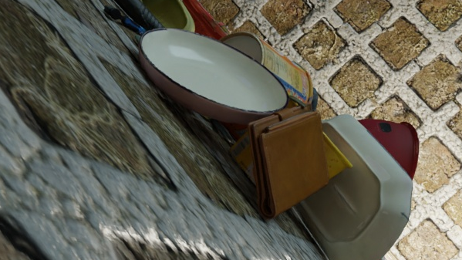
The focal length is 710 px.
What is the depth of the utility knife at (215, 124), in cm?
95.3
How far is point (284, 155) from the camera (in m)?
0.78
